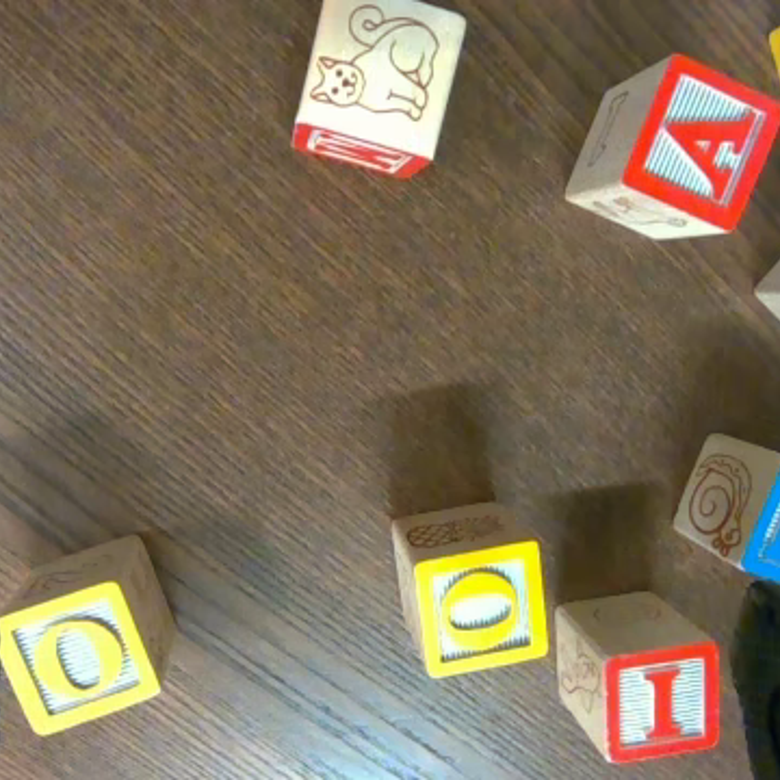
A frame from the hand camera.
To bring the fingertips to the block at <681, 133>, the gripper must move 0.077 metres to the right, 0.055 metres up and 0.097 metres forward.
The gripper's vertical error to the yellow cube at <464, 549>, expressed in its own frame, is 0.035 metres down.
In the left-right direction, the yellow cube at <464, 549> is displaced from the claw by 0.030 metres to the right.
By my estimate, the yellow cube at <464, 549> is 0.167 metres from the camera.
